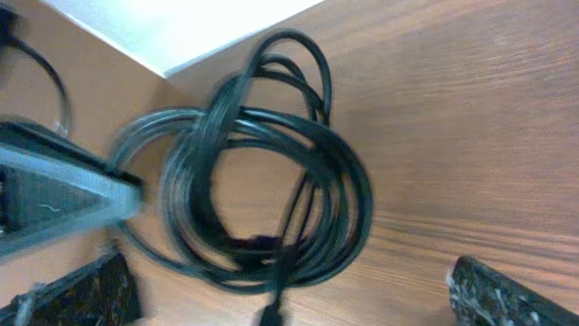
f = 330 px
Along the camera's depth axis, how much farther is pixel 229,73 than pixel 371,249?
roughly 0.388 m
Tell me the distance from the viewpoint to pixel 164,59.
roughly 0.911 m
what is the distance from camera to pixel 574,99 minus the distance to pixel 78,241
roughly -0.585 m
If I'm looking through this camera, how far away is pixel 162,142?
roughly 0.798 m
